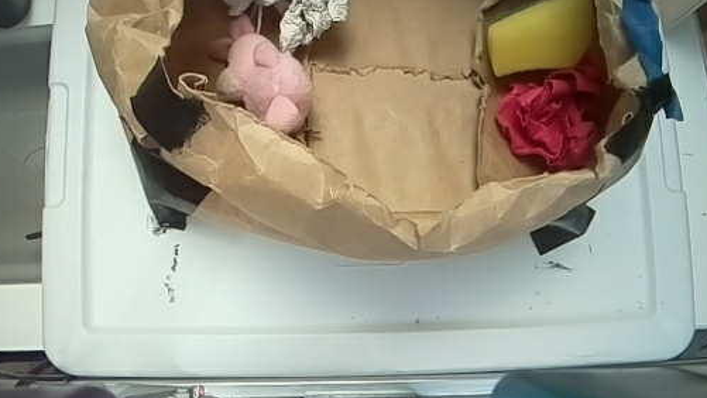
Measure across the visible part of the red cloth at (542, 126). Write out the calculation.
Real span ≈ 5.3 cm
Edge pixels: (506, 139), (603, 106)
Span in the image = √((603 − 506)² + (139 − 106)²) = 102 px
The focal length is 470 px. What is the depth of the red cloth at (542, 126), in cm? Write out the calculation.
Depth = focal length × real span / span in the image = 470 × 5.3 / 102 = 24.4 cm
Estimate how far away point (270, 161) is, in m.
0.169
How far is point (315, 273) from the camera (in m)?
0.284
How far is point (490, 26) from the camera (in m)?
0.267
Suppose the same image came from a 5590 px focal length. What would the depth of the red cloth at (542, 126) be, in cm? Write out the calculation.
Depth = focal length × real span / span in the image = 5590 × 5.3 / 102 = 290.5 cm
